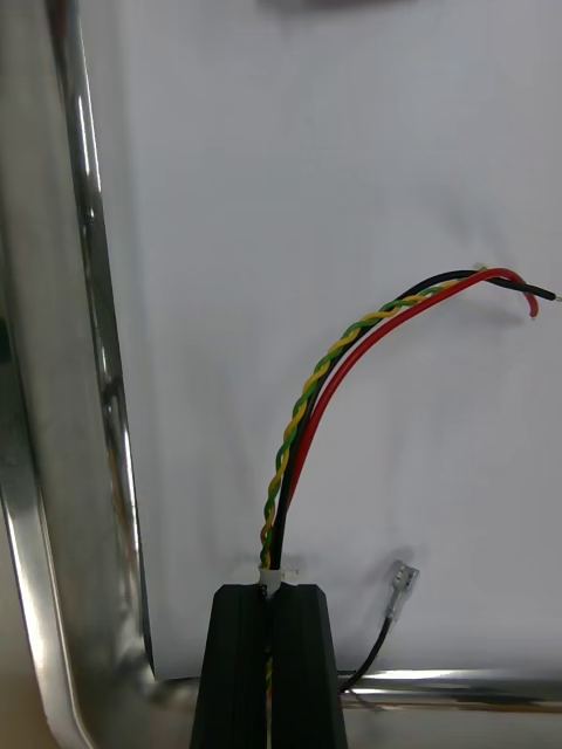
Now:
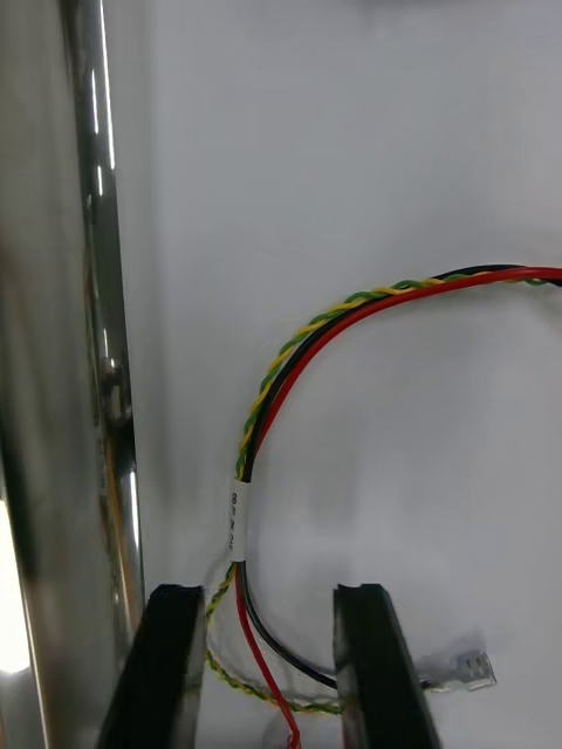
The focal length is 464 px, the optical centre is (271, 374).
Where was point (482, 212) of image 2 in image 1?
[384, 177]
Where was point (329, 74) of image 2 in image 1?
[259, 78]
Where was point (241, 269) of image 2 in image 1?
[202, 234]
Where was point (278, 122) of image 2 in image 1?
[222, 116]
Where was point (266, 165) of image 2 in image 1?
[215, 150]
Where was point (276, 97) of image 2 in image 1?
[220, 98]
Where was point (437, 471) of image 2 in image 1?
[371, 389]
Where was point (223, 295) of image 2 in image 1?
[188, 256]
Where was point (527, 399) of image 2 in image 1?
[435, 324]
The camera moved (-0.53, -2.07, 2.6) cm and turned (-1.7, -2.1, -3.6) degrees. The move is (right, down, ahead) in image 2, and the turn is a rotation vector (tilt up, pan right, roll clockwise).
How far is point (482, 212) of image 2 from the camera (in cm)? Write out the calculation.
In image 1: (384, 177)
Lens distortion: small
Without the rotation = (384, 177) rotated by (1.7, 2.1, 3.6) degrees = (417, 167)
Parallax in x = 417 − 482 = -65 px
Pixels from centre = 417 − 271 = 146 px
Depth = (focal length × move right − pixels from centre × move ahead) / parallax = (464 × (-0.53) − 146 × 2.6) / (-65) = (-245.92 − 379.6) / (-65) = -625.52 / (-65) = 9.6 cm
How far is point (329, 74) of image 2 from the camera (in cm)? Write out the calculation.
In image 1: (259, 78)
Lens distortion: small
Without the rotation = (259, 78) rotated by (1.7, 2.1, 3.6) degrees = (295, 58)
Parallax in x = 295 − 329 = -34 px
Pixels from centre = 295 − 271 = 24 px
Depth = (focal length × move right − pixels from centre × move ahead) / parallax = (464 × (-0.53) − 24 × 2.6) / (-34) = (-245.92 − 62.4) / (-34) = -308.32 / (-34) = 9.1 cm
